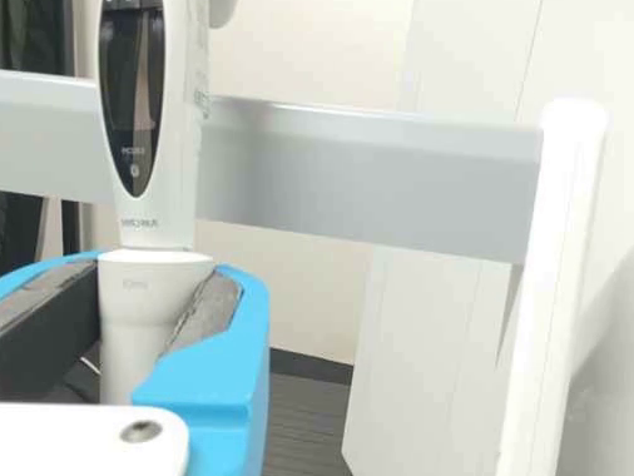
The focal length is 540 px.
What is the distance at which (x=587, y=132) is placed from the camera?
0.19 meters

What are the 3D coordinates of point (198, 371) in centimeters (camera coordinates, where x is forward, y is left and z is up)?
(8.4, 1.8, -2.0)

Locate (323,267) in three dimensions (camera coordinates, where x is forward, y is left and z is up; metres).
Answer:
(1.067, -0.014, -0.058)

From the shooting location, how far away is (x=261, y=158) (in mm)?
216

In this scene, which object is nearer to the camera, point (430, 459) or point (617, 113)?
point (617, 113)

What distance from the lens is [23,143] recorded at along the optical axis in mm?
235

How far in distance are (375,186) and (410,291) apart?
21.7cm

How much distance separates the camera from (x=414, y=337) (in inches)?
15.90

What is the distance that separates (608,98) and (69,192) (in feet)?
0.79

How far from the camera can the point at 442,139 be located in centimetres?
20.5

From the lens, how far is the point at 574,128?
0.19 m

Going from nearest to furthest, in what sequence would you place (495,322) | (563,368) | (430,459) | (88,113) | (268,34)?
(563,368) → (88,113) → (495,322) → (430,459) → (268,34)

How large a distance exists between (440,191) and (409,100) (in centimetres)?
23.3

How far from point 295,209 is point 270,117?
0.04m

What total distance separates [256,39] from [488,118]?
0.74 meters

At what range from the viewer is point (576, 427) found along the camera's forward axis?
0.883ft

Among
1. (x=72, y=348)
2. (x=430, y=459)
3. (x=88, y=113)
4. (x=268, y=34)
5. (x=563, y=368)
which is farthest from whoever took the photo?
(x=268, y=34)

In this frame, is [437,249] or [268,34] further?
[268,34]

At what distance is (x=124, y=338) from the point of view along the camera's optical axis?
12.6 centimetres

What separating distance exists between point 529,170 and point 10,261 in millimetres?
1215

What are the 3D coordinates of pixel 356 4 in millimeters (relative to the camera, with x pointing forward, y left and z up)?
(928, -67, 398)

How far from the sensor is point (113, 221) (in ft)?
3.68

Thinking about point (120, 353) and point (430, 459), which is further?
point (430, 459)
